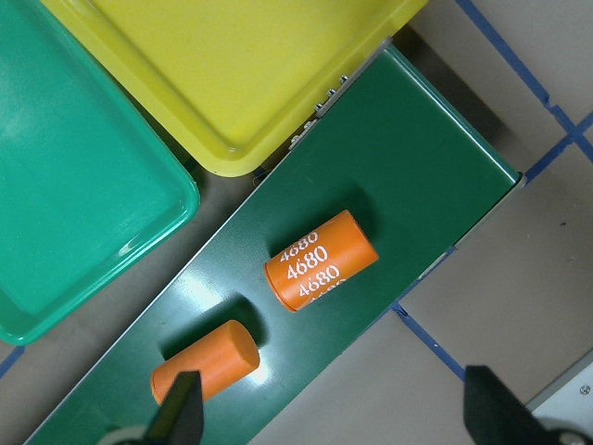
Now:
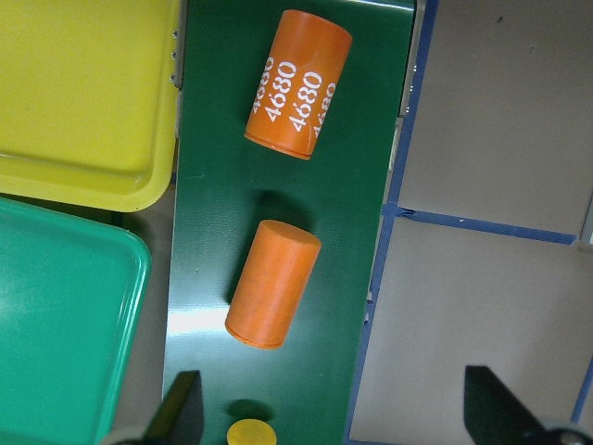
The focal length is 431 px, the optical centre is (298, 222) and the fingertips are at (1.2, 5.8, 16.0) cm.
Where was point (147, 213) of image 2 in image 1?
[216, 178]
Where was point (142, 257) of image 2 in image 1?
[190, 208]
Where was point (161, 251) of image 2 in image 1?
[205, 213]
